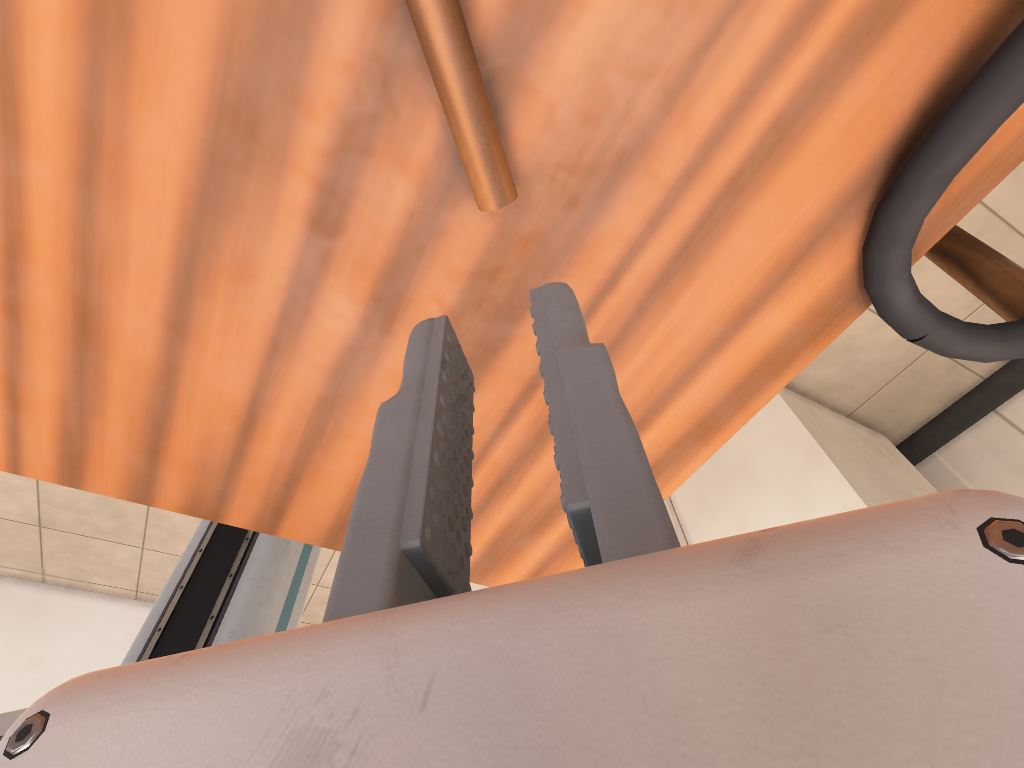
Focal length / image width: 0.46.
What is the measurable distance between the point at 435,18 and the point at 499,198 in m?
0.08

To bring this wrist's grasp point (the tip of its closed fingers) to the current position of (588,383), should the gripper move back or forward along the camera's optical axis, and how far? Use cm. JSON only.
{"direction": "back", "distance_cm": 5.7}

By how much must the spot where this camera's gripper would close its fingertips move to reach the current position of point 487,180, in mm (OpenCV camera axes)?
(-8, -78, 96)

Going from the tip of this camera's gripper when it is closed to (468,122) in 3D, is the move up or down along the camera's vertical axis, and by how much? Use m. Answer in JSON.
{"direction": "up", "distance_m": 0.098}

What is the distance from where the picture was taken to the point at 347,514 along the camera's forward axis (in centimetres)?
42.3

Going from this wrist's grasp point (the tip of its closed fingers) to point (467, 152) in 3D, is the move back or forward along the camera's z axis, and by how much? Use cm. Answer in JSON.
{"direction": "forward", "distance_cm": 9.0}

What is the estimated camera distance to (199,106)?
0.771ft

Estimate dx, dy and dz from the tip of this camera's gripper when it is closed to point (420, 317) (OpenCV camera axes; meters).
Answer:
(-0.054, -0.020, 0.165)

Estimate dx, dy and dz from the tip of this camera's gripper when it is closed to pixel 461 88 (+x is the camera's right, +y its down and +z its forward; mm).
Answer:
(-18, -109, 72)

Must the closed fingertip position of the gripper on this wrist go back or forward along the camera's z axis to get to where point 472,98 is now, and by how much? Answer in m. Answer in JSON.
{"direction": "forward", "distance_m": 0.076}

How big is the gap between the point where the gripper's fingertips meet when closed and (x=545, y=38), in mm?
161

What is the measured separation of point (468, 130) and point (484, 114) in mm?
10

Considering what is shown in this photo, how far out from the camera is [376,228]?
10.81 inches

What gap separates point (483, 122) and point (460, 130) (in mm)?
11

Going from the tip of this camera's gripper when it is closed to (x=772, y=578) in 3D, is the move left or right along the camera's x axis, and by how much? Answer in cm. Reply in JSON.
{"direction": "right", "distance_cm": 2.6}

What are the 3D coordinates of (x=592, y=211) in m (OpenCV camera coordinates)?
(0.045, -0.097, 0.275)

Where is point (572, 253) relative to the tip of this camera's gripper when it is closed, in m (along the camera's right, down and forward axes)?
(0.040, -0.055, 0.145)

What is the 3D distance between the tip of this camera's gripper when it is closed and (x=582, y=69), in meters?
0.16

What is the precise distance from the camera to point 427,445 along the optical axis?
0.09 m

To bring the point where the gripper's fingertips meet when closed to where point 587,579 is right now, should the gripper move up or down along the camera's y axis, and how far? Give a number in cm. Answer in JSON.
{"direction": "down", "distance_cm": 4.1}
